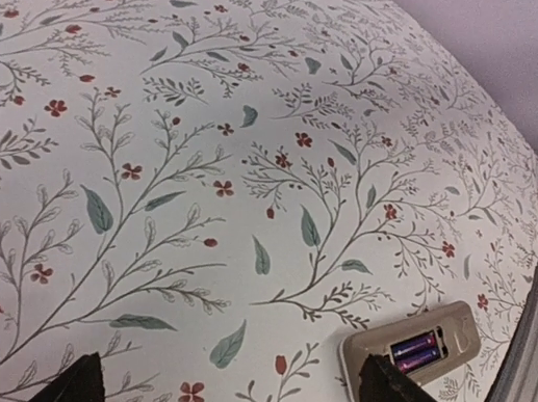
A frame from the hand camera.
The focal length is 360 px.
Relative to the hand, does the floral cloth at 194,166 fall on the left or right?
Left
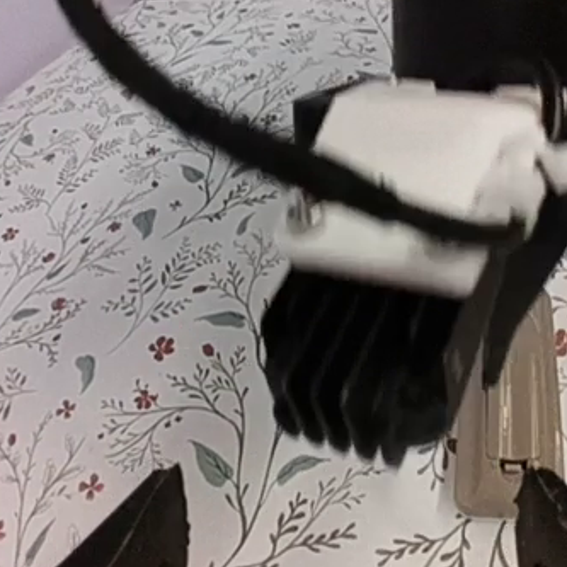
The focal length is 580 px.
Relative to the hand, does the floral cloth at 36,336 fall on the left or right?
Left
